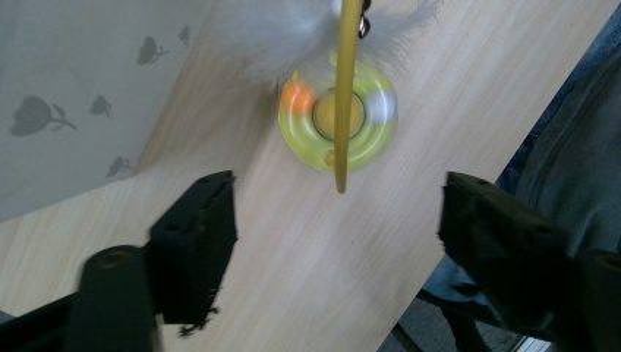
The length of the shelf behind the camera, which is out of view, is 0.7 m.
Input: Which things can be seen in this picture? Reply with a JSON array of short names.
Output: ["yellow rod", "white feathers", "round yellow-green toy", "pale panel with grey prints", "table", "black gripper fingers", "dark blue clothing"]
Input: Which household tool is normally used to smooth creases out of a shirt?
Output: A clothes iron
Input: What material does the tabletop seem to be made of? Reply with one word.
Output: Wood
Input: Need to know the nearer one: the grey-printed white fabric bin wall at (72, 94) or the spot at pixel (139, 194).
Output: the grey-printed white fabric bin wall at (72, 94)
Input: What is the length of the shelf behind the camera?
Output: 0.7 m
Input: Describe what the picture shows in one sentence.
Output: Two black gripper fingers reach over a light table holding a round yellow-green toy, with a yellow rod and fluffy white feathers above it and a pale printed panel to the left.
